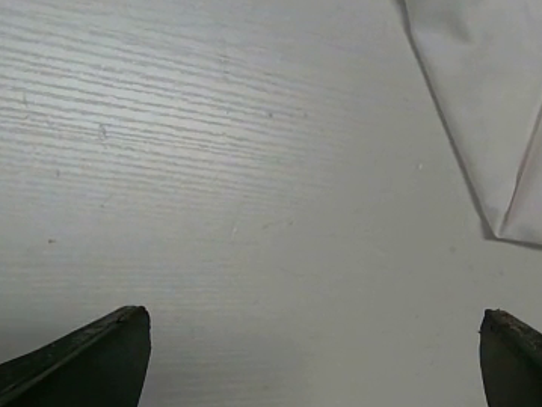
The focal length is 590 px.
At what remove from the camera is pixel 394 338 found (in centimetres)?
32.3

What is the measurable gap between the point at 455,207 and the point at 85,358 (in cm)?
26.6

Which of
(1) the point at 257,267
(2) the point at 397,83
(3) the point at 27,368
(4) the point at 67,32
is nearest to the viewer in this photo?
(3) the point at 27,368

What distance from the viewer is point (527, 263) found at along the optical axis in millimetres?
358

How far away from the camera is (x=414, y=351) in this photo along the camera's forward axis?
1.076ft

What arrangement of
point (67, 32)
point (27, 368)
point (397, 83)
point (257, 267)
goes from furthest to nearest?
point (397, 83) > point (257, 267) > point (67, 32) > point (27, 368)

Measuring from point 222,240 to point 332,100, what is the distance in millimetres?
92

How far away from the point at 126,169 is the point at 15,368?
0.176 m

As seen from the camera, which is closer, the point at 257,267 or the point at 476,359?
the point at 257,267

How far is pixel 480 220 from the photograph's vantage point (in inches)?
13.57

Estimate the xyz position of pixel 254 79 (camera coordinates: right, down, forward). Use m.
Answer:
(-0.007, -0.060, 0.295)

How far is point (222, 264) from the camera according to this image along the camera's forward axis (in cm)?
28.9

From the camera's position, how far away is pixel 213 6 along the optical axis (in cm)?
28.8

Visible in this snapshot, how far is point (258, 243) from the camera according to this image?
296 millimetres

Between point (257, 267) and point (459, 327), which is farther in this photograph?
point (459, 327)

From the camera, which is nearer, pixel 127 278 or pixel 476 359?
pixel 127 278

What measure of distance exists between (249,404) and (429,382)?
110mm

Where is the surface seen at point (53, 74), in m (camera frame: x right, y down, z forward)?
(-0.090, -0.054, 0.264)

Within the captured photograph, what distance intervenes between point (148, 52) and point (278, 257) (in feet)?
0.370

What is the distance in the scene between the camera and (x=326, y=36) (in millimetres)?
309

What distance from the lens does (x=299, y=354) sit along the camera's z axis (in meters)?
0.303

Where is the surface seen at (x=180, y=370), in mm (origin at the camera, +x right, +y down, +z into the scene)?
(-43, 80, 282)

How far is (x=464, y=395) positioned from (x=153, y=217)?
0.212 meters
